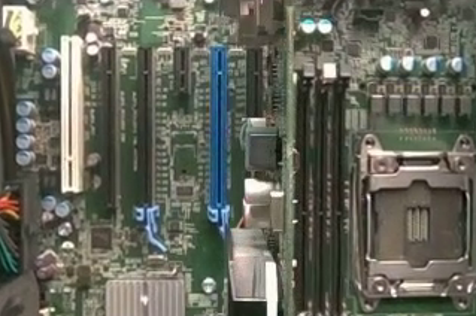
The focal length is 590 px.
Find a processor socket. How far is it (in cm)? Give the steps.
Pixel: (414, 201)
Opposite edges: (416, 152), (416, 295)
Apparent size = 295 - 152 = 143 px
Actual size ≈ 8.3 cm
Depth = focal length × actual size / apparent size = 590 × 8.3 / 143 = 34.2 cm
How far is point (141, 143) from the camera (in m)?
0.334
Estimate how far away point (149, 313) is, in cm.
33.2
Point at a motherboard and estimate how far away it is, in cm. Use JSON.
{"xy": [417, 90], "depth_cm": 34.0}
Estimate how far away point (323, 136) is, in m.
0.336
